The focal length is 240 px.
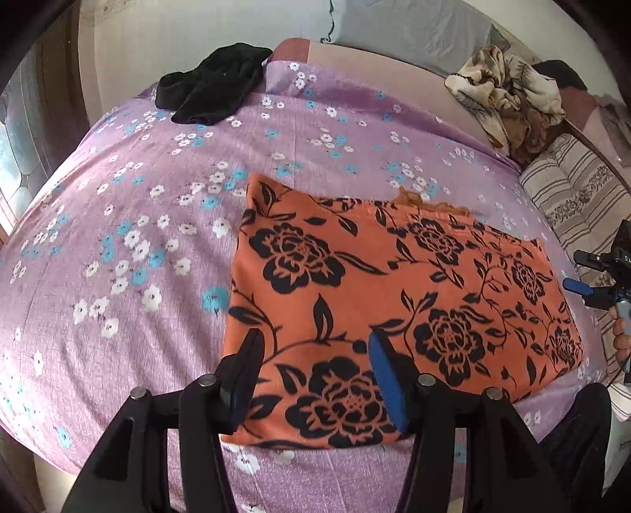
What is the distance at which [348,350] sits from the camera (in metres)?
0.164

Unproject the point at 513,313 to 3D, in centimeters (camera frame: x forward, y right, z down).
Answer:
(20.9, 23.2, 4.9)

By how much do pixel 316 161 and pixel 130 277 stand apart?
309 mm

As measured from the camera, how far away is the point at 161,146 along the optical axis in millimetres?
339

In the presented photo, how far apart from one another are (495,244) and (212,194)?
1.340 feet

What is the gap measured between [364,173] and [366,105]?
276 millimetres

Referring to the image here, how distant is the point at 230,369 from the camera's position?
8.1 cm

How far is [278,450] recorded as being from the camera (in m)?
0.132

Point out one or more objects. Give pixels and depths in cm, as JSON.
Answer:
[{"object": "orange flowered cloth", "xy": [394, 284], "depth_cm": 20.6}, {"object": "purple bedspread", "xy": [118, 236], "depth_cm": 21.2}]

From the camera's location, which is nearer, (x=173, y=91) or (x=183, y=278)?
(x=183, y=278)

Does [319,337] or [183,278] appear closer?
[319,337]

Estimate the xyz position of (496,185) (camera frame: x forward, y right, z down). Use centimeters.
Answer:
(47.0, 47.5, -22.3)

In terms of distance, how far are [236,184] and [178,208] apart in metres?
0.083

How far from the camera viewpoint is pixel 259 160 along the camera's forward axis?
337 millimetres

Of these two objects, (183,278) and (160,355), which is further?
(183,278)

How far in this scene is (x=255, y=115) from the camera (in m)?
0.437

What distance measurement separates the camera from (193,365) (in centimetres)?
15.6

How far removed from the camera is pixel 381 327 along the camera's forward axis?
0.178 m
